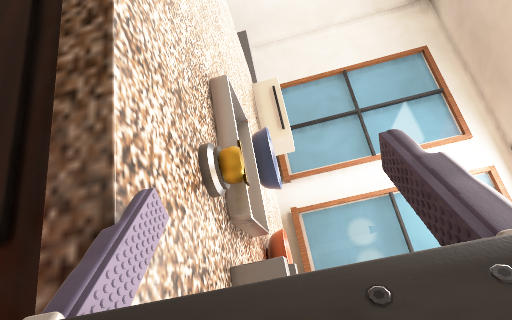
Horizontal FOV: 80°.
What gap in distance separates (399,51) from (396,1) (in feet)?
2.12

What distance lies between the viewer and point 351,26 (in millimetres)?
3672

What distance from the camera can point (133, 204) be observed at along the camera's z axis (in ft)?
0.47

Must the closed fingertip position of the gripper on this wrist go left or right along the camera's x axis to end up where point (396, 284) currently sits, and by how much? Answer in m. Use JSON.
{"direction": "right", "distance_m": 0.020}

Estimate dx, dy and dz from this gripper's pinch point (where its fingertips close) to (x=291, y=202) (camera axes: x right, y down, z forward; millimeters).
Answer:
(348, 414, 2909)

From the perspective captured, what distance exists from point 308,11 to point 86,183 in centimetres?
378.9

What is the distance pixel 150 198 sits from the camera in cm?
14.8

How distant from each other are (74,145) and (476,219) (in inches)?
7.16

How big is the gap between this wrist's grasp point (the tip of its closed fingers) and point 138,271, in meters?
0.07

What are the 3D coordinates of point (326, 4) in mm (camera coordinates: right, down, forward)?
(787, -1735, 3435)

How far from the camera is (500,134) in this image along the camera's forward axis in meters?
2.92

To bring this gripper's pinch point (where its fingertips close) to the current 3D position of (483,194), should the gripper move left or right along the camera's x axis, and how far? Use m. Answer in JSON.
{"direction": "right", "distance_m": 0.059}

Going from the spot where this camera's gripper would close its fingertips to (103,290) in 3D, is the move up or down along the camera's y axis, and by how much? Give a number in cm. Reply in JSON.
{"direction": "down", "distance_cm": 3.4}

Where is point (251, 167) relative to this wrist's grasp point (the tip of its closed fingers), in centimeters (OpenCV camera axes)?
(-1.3, 0.4, 39.4)

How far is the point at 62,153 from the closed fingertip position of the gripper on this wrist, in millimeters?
113

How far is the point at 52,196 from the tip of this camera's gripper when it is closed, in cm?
11.1

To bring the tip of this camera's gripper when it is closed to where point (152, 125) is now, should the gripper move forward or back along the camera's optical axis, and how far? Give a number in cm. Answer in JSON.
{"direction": "forward", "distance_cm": 6.7}

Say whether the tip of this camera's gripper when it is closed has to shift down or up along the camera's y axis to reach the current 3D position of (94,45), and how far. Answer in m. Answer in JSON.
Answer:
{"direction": "up", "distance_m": 0.081}

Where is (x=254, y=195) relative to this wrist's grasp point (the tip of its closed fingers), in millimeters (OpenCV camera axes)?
(-8, 52, 375)

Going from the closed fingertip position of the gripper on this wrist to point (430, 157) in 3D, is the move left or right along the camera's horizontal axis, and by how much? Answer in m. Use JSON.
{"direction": "right", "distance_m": 0.057}
